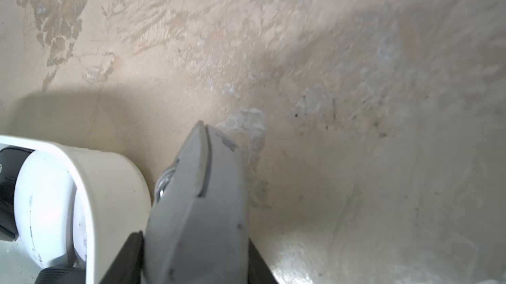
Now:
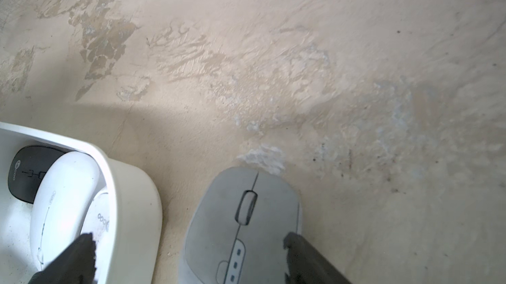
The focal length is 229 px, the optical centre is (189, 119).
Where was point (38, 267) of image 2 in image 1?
[39, 264]
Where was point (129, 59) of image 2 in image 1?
[88, 36]
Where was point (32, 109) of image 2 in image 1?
[3, 108]
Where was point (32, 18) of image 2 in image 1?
out of view
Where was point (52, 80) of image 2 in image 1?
[15, 73]
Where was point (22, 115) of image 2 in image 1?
out of view
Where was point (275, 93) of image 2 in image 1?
[248, 47]
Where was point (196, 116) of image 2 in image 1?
[168, 88]
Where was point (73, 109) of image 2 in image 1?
[42, 101]
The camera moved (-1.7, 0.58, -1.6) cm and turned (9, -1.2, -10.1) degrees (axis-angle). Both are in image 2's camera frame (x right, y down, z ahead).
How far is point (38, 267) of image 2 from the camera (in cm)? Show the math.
Same point in image 1: (39, 264)
Lens distortion: small, but non-square pixels can throw off triangulation
Depth ≈ 20.4 cm
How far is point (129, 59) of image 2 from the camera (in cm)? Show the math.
Same point in image 1: (88, 36)
Lens distortion: small, but non-square pixels can throw off triangulation
Depth ≈ 26.5 cm
